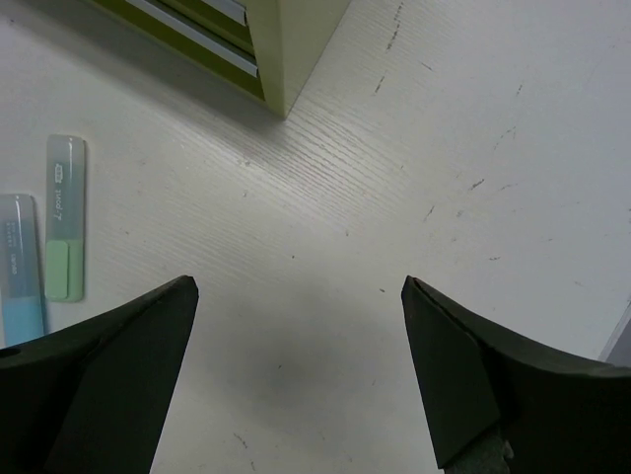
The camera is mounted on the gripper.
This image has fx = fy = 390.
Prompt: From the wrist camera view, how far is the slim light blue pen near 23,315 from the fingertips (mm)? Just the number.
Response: 239

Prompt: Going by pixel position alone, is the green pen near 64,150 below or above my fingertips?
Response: above

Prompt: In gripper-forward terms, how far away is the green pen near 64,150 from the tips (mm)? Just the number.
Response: 136

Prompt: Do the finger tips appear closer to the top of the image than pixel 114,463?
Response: yes

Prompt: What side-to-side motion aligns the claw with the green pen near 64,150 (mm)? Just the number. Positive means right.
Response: -170

